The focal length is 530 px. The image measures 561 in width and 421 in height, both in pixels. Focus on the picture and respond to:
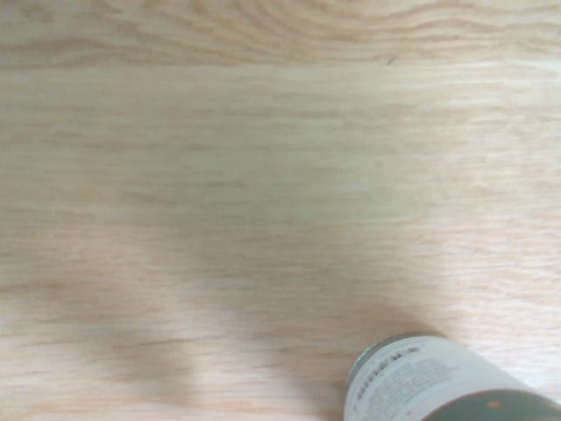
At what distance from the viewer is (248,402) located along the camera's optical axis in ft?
0.538

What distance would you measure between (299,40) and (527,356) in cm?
12.1

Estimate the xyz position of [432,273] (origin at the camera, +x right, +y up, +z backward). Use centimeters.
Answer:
(4.7, -2.1, -16.7)

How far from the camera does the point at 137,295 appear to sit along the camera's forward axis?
6.45 inches

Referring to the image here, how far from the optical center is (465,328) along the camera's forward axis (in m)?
0.167

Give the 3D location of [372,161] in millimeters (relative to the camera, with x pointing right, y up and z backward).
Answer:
(29, 14, -167)

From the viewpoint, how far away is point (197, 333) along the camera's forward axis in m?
0.164

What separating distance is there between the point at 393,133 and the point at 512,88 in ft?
0.132

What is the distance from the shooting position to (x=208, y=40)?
0.167 metres

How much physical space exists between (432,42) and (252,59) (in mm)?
57

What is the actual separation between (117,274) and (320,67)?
0.090 metres

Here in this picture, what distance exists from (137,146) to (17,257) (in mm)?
49

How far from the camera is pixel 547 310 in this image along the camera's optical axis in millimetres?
168

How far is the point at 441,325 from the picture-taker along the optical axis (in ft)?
0.546

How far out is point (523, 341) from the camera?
6.58 inches

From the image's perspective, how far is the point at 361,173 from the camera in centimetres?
16.7

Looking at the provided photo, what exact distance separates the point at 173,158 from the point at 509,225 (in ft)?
0.351

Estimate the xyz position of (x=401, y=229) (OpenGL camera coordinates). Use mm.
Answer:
(37, -7, -167)
